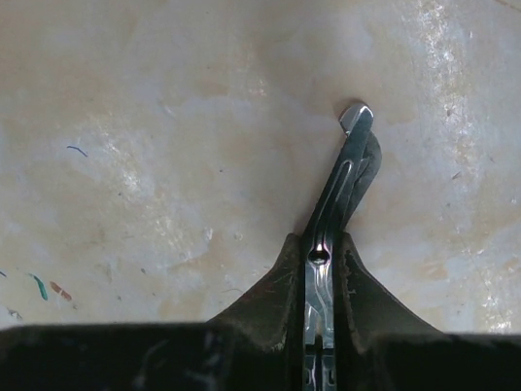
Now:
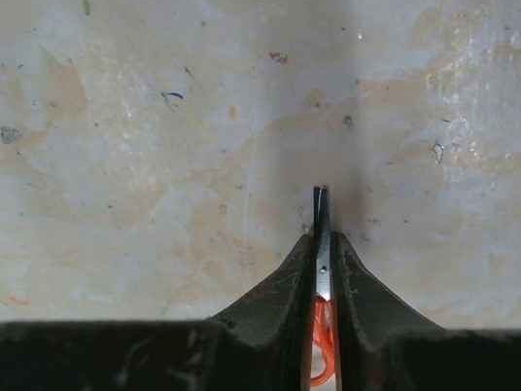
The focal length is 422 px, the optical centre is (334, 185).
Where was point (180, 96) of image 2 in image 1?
hidden
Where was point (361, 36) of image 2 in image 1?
hidden
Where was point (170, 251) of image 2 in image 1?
out of view
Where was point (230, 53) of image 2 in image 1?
hidden
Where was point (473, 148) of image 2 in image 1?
hidden
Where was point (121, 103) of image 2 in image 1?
out of view
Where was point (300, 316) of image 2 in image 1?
on the gripper
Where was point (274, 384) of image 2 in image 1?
on the gripper
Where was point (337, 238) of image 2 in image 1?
on the gripper
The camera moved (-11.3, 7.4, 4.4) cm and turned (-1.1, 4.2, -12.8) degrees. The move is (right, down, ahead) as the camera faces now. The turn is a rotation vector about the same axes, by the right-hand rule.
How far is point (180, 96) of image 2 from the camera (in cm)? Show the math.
Same point in image 1: hidden, so can't triangulate
Estimated depth ≈ 12.8 cm
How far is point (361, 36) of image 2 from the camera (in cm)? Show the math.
Same point in image 1: hidden, so can't triangulate
Estimated depth ≈ 11.9 cm
